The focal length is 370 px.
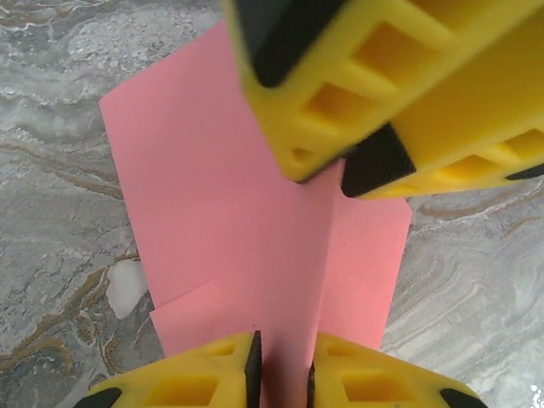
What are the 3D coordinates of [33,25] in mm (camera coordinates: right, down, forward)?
(-114, -86, 180)

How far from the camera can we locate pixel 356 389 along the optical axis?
0.070 m

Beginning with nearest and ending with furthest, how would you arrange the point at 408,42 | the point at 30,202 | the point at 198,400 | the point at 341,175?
the point at 408,42 < the point at 198,400 < the point at 341,175 < the point at 30,202

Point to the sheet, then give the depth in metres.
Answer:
(232, 212), 0.127 metres

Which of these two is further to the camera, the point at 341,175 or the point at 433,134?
the point at 341,175

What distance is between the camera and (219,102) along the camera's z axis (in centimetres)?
14.3

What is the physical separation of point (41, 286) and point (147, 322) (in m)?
0.040

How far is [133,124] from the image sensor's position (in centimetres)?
15.0

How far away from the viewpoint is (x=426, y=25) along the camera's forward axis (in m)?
0.042

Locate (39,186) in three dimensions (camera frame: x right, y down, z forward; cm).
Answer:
(-8.9, -0.7, 14.2)

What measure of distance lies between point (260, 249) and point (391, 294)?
4.7cm

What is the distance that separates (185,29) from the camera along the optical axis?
17.7cm

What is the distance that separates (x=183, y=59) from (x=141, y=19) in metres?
0.045

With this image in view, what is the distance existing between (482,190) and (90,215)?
0.146 m

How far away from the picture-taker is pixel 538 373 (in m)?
0.113

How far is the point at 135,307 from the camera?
0.123 meters

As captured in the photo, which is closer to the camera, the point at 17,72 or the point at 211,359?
the point at 211,359

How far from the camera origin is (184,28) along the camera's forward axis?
0.582 ft
